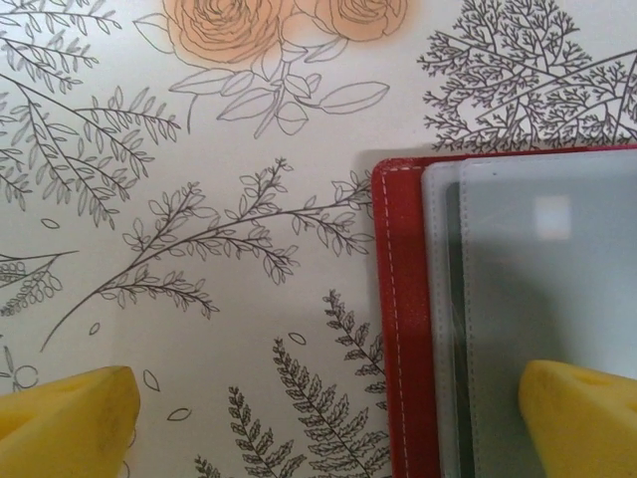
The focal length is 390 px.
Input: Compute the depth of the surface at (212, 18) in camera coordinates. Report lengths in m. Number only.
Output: 0.117
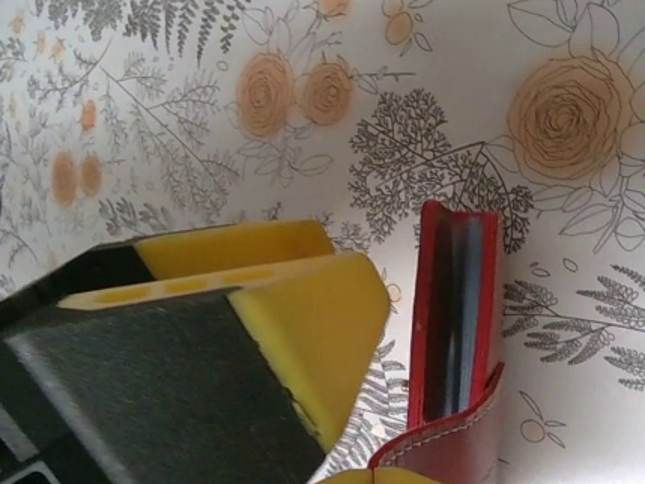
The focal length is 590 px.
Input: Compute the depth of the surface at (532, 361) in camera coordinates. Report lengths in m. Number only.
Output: 0.191
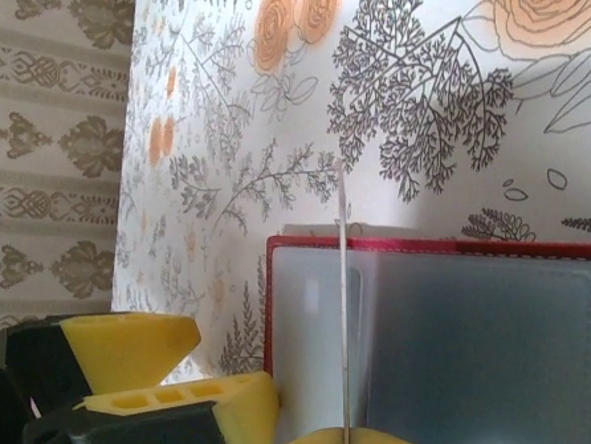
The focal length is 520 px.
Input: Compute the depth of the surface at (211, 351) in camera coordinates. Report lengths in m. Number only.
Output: 0.275
